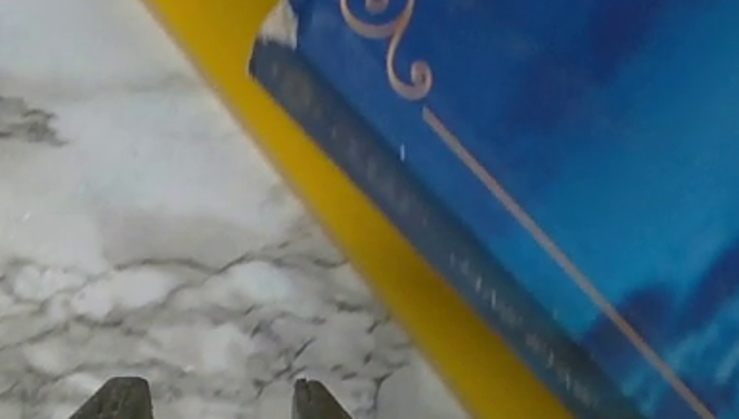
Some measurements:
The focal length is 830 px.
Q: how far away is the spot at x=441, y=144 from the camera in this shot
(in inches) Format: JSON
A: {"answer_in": 4.4}
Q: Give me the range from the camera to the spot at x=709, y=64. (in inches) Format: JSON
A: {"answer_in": 4.8}
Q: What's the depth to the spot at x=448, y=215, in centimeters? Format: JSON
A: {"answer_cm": 11.2}
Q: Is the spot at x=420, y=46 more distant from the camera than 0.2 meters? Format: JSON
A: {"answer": false}
